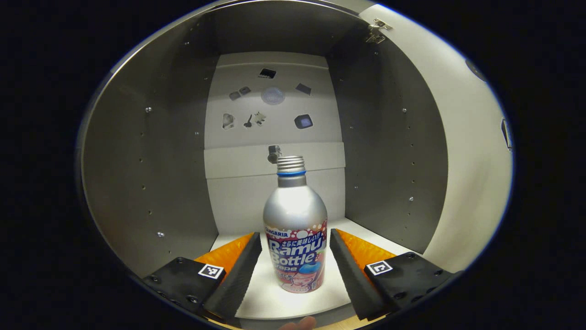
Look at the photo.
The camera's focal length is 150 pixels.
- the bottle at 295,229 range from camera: 10.7cm
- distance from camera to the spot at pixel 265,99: 34.0cm
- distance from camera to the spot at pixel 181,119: 18.6cm
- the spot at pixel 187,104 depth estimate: 20.1cm
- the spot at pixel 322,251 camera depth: 12.0cm
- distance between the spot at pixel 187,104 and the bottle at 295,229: 29.1cm
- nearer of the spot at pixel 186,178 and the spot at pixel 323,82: the spot at pixel 186,178
